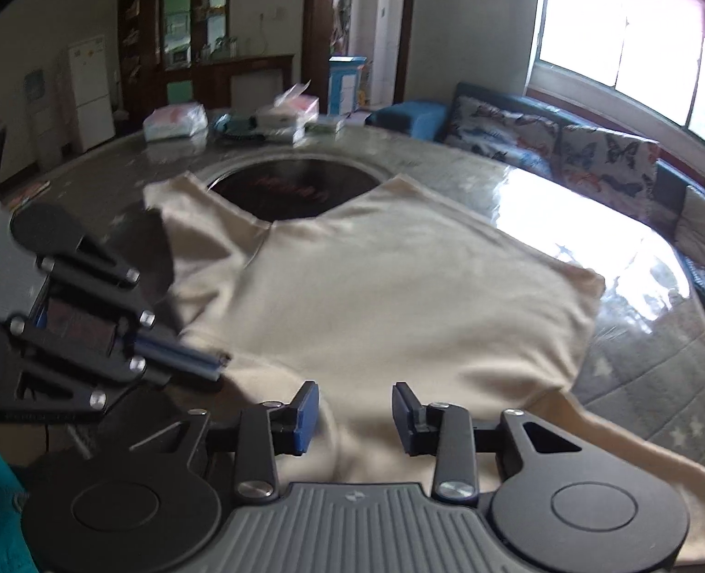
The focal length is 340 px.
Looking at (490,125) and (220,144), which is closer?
(220,144)

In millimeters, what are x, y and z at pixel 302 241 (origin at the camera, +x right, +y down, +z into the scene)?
(-46, -41, 310)

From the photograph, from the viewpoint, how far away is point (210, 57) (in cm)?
218.5

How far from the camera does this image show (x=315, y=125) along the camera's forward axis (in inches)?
24.91

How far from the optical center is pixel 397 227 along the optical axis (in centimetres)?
35.2

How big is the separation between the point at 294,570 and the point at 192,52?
3755 mm

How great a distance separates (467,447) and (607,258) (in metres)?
0.436

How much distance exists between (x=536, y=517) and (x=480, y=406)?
15.9cm

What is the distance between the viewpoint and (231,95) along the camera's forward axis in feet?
7.525

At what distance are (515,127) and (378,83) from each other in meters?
3.034

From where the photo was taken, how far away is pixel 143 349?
136 millimetres

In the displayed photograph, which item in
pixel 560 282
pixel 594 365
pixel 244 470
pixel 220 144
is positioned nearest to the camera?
pixel 244 470

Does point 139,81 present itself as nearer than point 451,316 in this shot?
No

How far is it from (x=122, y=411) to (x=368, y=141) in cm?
58.4

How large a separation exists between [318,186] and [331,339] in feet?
0.884

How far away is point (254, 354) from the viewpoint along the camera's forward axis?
0.677 ft

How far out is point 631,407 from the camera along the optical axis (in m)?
0.190

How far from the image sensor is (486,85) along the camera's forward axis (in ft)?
5.675

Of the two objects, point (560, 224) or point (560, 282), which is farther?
point (560, 224)

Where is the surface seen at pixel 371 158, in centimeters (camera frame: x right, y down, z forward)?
(3.0, -20.9, 52.7)

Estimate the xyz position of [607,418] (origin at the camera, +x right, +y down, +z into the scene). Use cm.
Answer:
(18.8, 9.4, 18.5)

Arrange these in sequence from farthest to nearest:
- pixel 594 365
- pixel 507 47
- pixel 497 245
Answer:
pixel 507 47 → pixel 497 245 → pixel 594 365

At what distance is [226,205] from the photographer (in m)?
0.360
